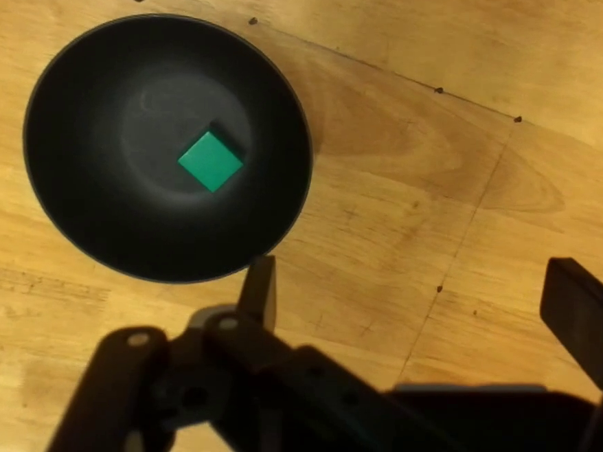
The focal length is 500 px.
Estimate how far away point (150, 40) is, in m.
0.311
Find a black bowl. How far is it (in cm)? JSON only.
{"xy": [158, 85], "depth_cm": 34.9}
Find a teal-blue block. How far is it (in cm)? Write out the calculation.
Position in the image: (207, 161)
Endpoints: (193, 145), (227, 179)
Span in the image = sqrt((227 - 193)^2 + (179 - 145)^2) = 48 px
Actual span ≈ 3.3 cm
Distance from the camera = focal length * actual span / span in the image = 500 * 3.3 / 48 = 34.4 cm
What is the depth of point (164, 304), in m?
0.417
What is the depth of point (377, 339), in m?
0.445
